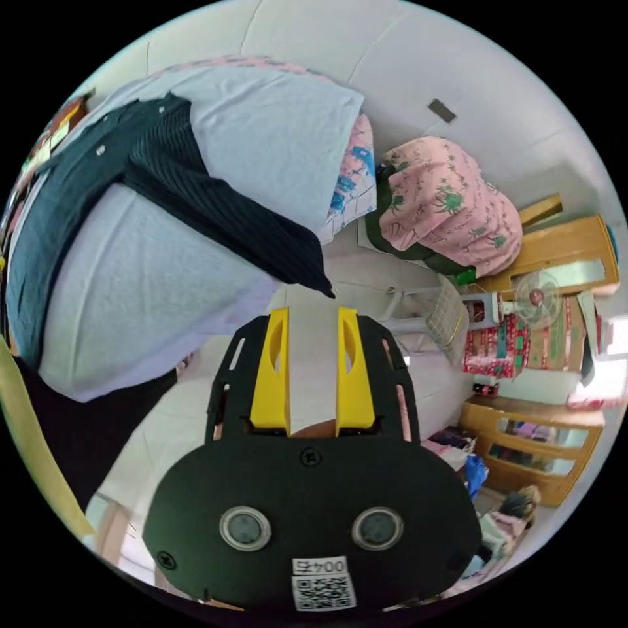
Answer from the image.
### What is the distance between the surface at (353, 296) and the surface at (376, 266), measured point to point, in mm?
Roughly 362 millimetres.

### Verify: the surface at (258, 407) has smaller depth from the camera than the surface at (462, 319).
Yes.

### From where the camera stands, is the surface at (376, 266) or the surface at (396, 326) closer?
The surface at (396, 326).

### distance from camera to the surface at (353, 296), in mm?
Roughly 1340 millimetres.

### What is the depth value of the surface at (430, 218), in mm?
Roughly 818 millimetres.

